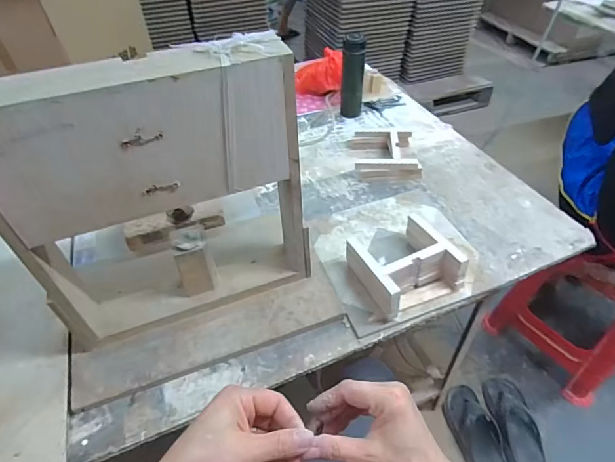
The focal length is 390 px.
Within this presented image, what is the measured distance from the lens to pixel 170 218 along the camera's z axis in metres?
0.599

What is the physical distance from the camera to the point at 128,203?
1.667 ft

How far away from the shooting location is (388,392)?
14.83 inches

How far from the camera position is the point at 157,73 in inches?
16.79

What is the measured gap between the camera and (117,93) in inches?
16.24

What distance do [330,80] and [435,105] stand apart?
49.44 inches

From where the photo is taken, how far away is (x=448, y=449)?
1137mm

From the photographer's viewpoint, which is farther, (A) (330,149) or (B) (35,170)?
(A) (330,149)

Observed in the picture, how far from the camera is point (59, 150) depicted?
42.9 centimetres

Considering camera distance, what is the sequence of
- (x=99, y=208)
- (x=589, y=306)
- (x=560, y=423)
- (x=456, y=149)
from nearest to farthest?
(x=99, y=208) → (x=456, y=149) → (x=560, y=423) → (x=589, y=306)

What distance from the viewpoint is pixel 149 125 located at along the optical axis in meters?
0.451

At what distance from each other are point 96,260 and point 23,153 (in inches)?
16.35

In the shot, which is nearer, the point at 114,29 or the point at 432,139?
the point at 432,139

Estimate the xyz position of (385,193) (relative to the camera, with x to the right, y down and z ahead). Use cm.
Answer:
(18.4, -9.0, 92.9)

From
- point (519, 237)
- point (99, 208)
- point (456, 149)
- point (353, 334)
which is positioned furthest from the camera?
point (456, 149)

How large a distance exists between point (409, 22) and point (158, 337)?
6.940ft

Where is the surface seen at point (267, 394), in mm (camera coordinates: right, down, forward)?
(-39, 160, 383)

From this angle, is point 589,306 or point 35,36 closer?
point 35,36

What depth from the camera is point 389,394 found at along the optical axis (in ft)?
1.233

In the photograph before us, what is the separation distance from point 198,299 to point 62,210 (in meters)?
0.289

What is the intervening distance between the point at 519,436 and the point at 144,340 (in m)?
1.063

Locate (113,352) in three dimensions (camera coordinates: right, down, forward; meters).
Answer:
(-0.324, 0.202, 0.654)

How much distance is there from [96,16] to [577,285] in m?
1.847
